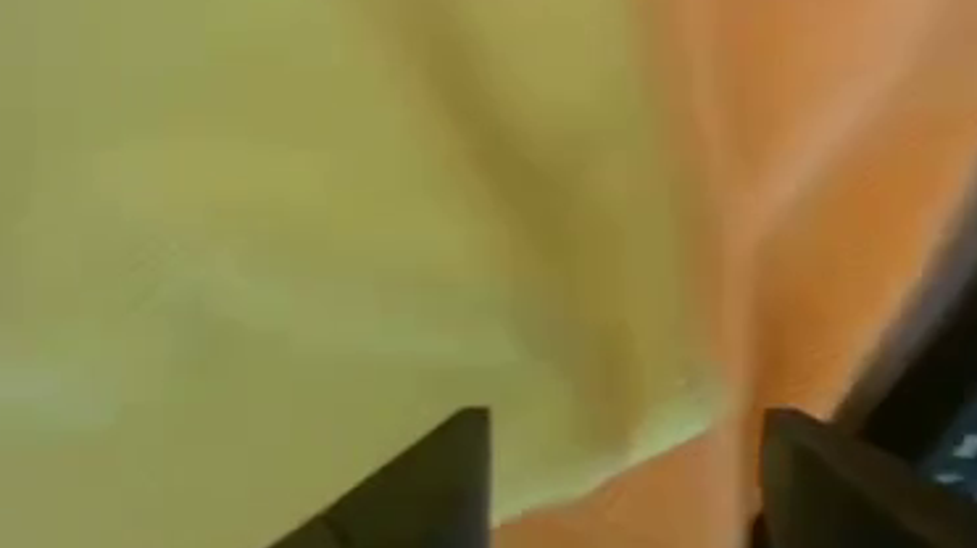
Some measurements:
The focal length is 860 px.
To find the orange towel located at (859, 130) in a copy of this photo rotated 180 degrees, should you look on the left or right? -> Left.
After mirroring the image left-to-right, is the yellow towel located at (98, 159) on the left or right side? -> Right.
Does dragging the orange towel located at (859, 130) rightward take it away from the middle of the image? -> Yes.
